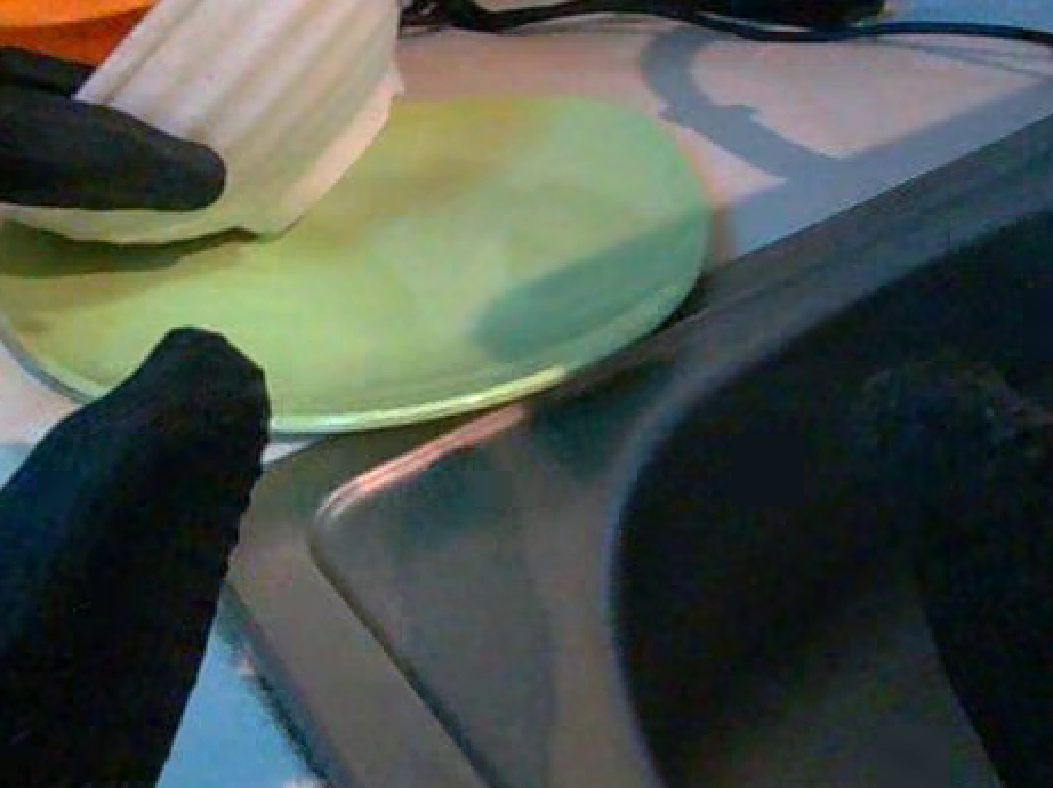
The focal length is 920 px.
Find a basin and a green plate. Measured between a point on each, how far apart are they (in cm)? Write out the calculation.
Basin: pixel (599, 626), depth ≈ 17.5 cm
Green plate: pixel (503, 243), depth ≈ 29.2 cm
Gap across the image ≈ 8.4 cm
Depth gap = 29.2 - 17.5 = 11.7 cm
Distance = sqrt(gap across the image^2 + depth gap^2) = sqrt(8.4^2 + 11.7^2) = 14.4 cm
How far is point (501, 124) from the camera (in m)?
0.373
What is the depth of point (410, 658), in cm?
16.7
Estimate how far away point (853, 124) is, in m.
0.390
